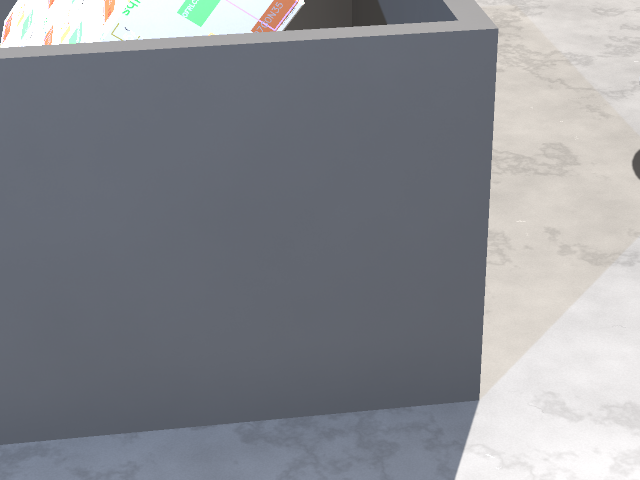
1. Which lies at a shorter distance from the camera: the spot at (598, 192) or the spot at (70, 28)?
spot at (70, 28)
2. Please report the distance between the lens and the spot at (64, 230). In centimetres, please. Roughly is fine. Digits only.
46
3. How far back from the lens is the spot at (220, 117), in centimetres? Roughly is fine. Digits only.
45
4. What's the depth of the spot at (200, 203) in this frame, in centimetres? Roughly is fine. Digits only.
47
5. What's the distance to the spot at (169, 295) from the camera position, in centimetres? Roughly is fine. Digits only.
48
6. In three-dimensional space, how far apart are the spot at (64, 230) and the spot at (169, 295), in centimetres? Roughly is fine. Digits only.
5
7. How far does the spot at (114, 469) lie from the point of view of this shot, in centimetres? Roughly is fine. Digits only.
49
